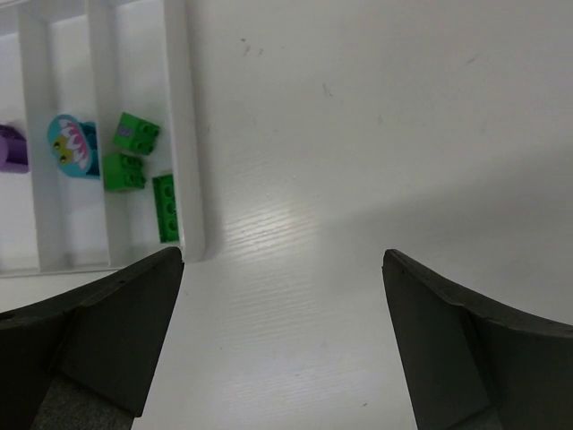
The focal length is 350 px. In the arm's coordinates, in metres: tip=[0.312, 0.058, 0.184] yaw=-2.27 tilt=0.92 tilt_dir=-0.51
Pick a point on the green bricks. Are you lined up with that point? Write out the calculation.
Green bricks: at (124, 170)
Where the gripper would land if it went straight down: (335, 238)
Offset right in the picture ≈ -0.188 m
Offset up in the picture ≈ 0.062 m
Picture right, in the arm's axes = (cos(yaw), sin(yaw)) = (cos(-2.27), sin(-2.27)) = (-0.644, -0.765)
Picture up, in the arm's axes = (-sin(yaw), cos(yaw)) = (0.765, -0.644)
Move = offset right × picture right + offset up × picture up = -0.188 × (-0.644, -0.765) + 0.062 × (0.765, -0.644) = (0.169, 0.104) m
New position = tip + move = (0.312, 0.058) + (0.169, 0.104) = (0.481, 0.162) m
Length of the move = √(0.169² + 0.104²) = 0.198 m
Lined up (within 0.02 m)? 0.198 ≥ 0.02, so no
